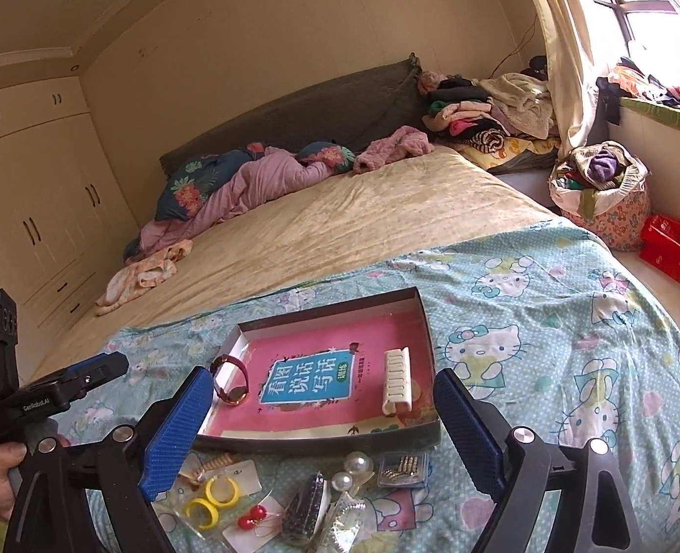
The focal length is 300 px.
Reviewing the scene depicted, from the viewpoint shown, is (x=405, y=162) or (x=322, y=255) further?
(x=405, y=162)

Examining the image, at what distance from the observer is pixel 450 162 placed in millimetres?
1117

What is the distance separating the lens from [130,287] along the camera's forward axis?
1031 millimetres

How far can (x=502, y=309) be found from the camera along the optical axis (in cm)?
35.5

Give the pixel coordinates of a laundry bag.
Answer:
(601, 189)

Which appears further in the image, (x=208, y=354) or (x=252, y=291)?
(x=252, y=291)

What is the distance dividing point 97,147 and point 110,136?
0.182 m

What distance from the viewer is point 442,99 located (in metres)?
1.500

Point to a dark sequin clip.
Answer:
[307,509]

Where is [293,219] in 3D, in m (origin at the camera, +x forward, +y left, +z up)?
(1.067, 0.166, 0.205)

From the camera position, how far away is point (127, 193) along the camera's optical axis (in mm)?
2363

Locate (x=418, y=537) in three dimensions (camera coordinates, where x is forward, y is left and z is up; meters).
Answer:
(0.168, -0.067, -0.207)

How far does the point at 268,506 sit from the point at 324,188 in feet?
4.324

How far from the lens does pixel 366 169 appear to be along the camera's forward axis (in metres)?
1.422

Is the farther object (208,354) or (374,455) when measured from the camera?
(208,354)

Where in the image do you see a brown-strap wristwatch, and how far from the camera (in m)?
(232, 385), 0.401 m

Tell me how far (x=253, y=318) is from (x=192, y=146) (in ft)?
7.097

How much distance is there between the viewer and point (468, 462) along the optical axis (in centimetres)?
7.8

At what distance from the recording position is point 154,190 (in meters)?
2.348

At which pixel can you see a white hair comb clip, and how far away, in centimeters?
(397,380), 27.8 centimeters

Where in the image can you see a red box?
[670, 245]
